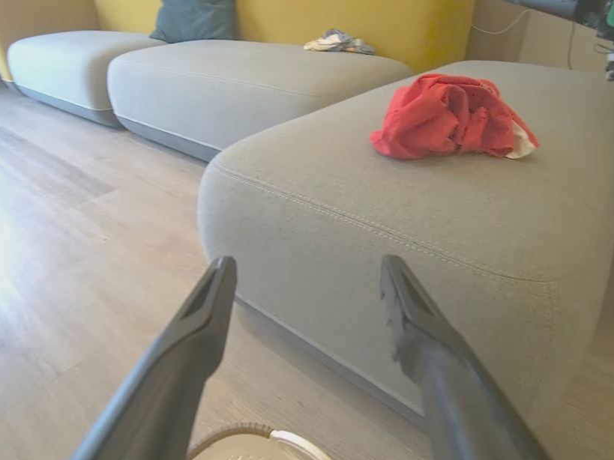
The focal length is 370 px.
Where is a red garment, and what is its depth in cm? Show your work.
Pixel: (450, 116)
Endpoints: (452, 75), (454, 153)
Size in pixels = √((454 - 452)² + (153 - 75)²) = 78 px
Real size ≈ 9.8 cm
Distance from the camera = focal length × real size / size in pixels = 370 × 9.8 / 78 = 46.5 cm
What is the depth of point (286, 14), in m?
1.454
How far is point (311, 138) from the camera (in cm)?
57.1
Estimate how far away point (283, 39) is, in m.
1.505
